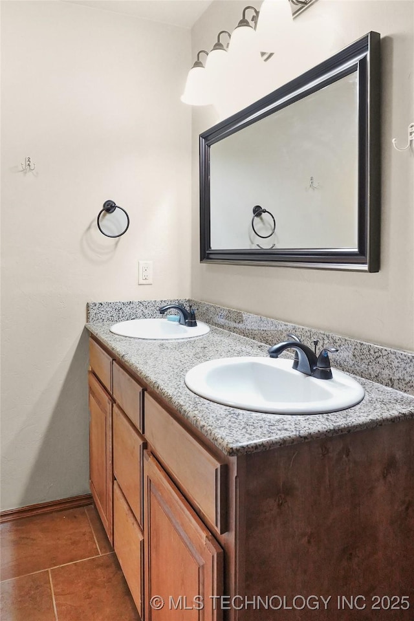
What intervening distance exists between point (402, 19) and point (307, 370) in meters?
0.89

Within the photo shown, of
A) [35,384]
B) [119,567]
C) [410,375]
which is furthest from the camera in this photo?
[35,384]

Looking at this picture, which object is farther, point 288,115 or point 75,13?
point 75,13

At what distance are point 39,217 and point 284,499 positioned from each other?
1.73m

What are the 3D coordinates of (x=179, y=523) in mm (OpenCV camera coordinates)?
(-63, 486, 1023)

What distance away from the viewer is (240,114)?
1.80 metres

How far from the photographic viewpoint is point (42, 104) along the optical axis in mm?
2059

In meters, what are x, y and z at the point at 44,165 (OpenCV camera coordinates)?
(-0.75, -0.67, 2.07)

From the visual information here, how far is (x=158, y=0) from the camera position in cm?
206

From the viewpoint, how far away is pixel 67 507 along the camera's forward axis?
7.23ft

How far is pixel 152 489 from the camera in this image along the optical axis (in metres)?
1.21

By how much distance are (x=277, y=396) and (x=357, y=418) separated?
0.38m

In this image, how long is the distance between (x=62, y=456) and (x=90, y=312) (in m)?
0.72

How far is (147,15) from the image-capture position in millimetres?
2193

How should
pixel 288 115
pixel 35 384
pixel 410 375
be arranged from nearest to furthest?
pixel 410 375 < pixel 288 115 < pixel 35 384

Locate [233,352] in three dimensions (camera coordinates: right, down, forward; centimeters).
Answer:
(9, 14, 152)

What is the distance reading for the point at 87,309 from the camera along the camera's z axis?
2199 millimetres

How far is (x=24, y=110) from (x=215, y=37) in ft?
3.04

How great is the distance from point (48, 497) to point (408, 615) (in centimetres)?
170

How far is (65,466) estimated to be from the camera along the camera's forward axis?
7.27 ft

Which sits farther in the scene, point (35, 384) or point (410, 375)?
point (35, 384)

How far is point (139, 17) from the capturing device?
7.23 feet
